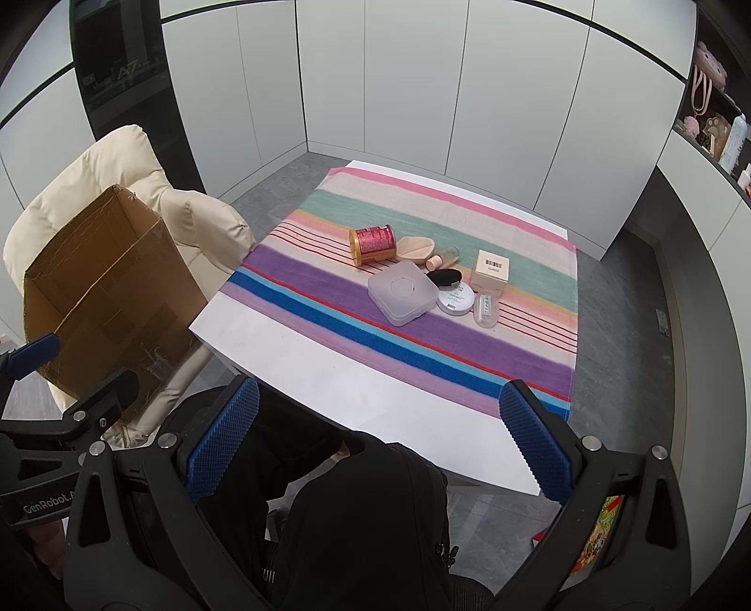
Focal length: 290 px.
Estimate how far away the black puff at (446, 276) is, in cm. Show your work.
Real span ≈ 4.8 cm
Endpoints: (429, 278), (462, 276)
Apparent span = √((462 − 429)² + (278 − 276)²) = 33 px
Depth = focal length × real span / apparent span = 290 × 4.8 / 33 = 42.2 cm
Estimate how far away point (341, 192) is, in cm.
58.0
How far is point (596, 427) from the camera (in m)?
0.691
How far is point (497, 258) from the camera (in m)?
0.417
